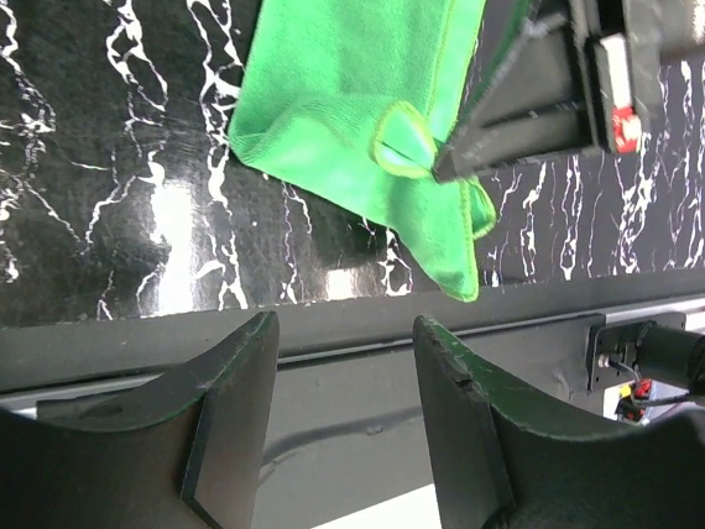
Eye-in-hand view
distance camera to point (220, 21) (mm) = 272
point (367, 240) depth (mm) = 343
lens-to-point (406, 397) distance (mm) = 374
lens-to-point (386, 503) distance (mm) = 373
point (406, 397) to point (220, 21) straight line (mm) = 287
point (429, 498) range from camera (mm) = 399
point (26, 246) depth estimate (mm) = 235
